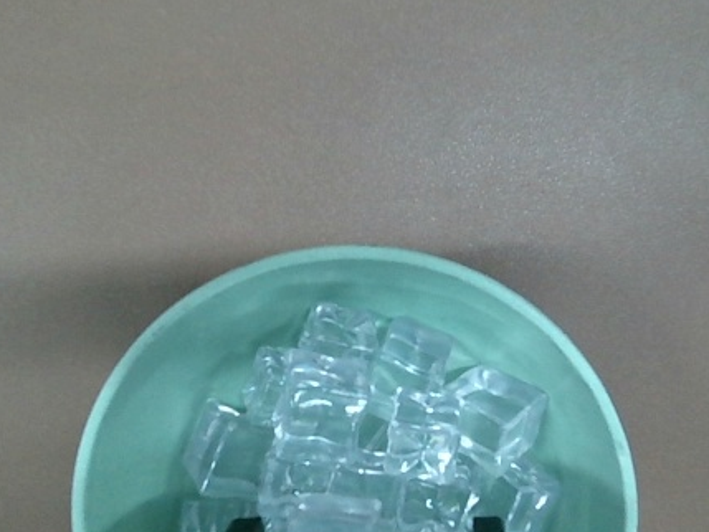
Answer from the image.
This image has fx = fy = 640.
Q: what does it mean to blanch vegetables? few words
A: Boil briefly, then chill quickly
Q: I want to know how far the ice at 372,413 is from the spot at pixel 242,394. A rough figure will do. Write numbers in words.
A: four centimetres
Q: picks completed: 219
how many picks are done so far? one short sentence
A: 219 picks are done so far.
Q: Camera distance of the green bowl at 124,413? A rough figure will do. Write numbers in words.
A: sixteen centimetres
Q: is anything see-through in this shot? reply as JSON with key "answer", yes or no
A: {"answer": "yes"}
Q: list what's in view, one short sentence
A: A green bowl of clear ice-like cubes on a brownish-grey surface, with two dark gripper tips at the bottom edge.
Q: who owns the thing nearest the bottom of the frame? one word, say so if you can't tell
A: Unknown
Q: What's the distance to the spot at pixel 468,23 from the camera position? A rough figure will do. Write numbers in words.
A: nineteen centimetres
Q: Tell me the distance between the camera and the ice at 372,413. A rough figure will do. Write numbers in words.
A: eighteen centimetres
